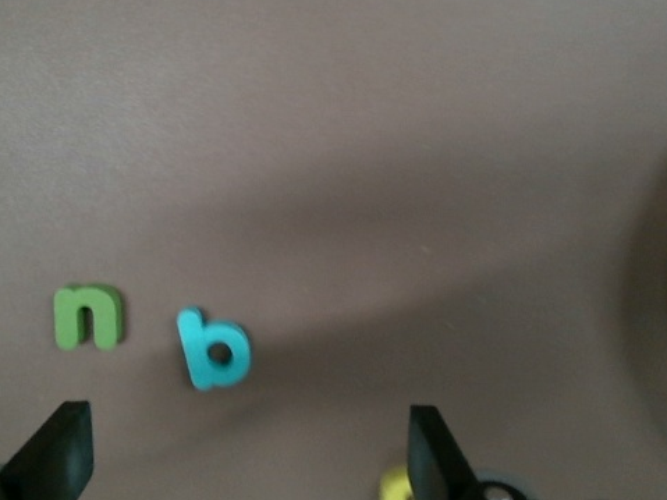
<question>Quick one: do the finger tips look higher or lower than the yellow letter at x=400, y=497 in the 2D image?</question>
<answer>The finger tips are higher in the 2D image.</answer>
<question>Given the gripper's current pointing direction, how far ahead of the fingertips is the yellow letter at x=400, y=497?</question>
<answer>Close to 5.0 centimetres.</answer>
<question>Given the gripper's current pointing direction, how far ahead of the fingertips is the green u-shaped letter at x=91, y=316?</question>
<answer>Close to 5.0 centimetres.</answer>
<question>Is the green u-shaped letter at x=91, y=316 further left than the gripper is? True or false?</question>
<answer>True</answer>
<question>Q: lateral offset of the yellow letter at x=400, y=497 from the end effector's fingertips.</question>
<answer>5.7 centimetres right, roughly.</answer>
